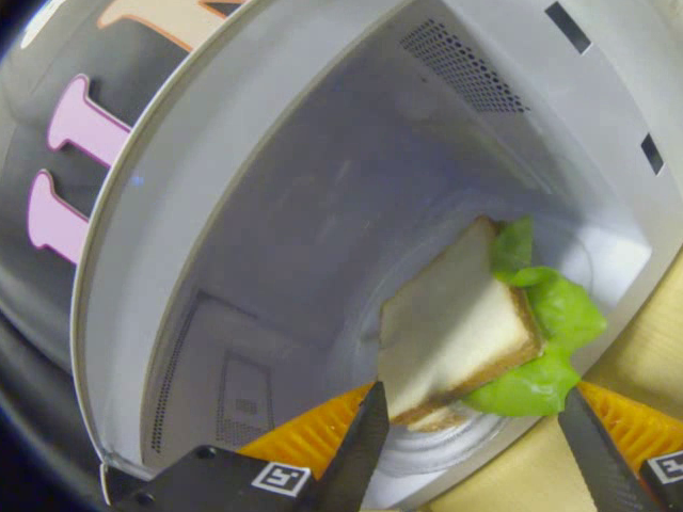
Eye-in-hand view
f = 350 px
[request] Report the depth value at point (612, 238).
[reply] 5.9 inches
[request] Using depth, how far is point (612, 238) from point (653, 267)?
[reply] 1.3 inches
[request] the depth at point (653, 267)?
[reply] 5.1 inches
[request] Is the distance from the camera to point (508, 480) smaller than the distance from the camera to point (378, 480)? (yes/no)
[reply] Yes
